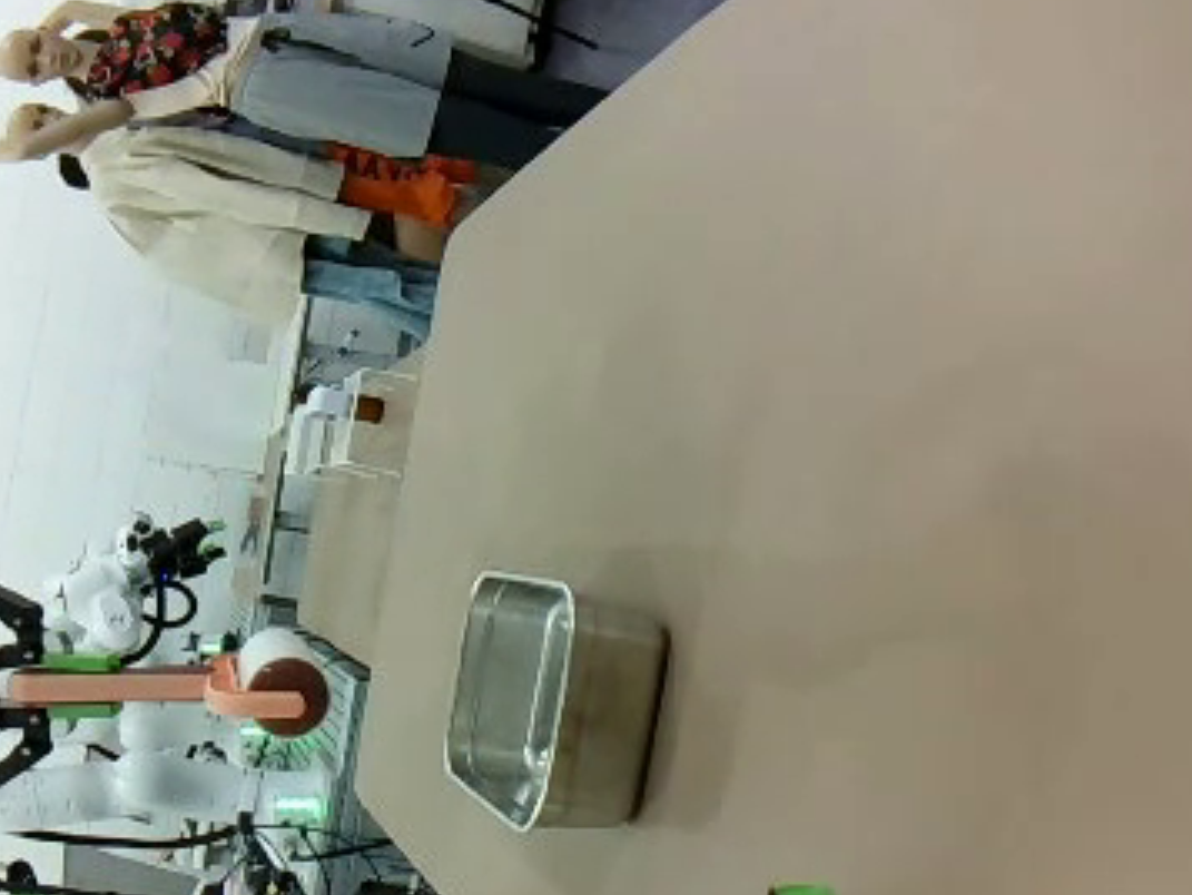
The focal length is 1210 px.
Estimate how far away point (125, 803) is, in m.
2.164
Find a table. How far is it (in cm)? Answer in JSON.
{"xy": [976, 278], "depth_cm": 39.2}
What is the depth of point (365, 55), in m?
2.290
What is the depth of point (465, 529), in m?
0.982
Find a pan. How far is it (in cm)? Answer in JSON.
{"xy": [562, 702], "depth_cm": 56.0}
